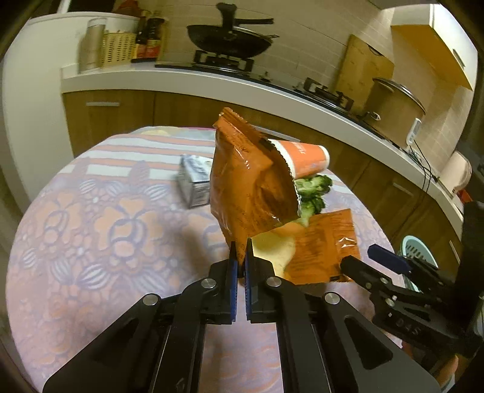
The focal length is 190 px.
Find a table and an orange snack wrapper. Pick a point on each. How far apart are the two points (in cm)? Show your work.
Table: pixel (90, 241), depth ≈ 13.6 cm
Orange snack wrapper: pixel (251, 184), depth ≈ 10.1 cm
Difference across the image ≈ 16.3 cm
Depth difference = 13.6 - 10.1 = 3.5 cm
Total distance = √(difference across the image² + depth difference²) = √(16.3² + 3.5²) = 16.7 cm
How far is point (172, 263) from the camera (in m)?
0.154
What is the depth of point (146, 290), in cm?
12.9
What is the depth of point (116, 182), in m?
0.194
